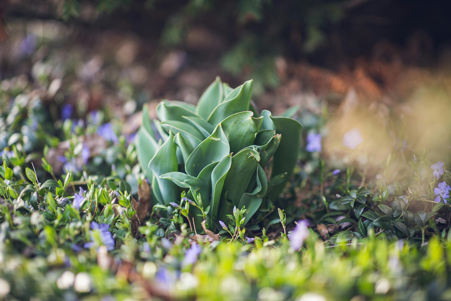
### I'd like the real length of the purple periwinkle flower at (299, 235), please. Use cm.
2.9 centimeters

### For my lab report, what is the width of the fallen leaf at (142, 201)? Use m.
0.022 meters

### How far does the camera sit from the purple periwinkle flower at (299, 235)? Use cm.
28.9 centimeters

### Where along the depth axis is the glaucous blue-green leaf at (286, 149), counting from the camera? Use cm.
40.5 centimeters

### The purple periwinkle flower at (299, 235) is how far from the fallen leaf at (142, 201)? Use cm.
20.2 centimeters

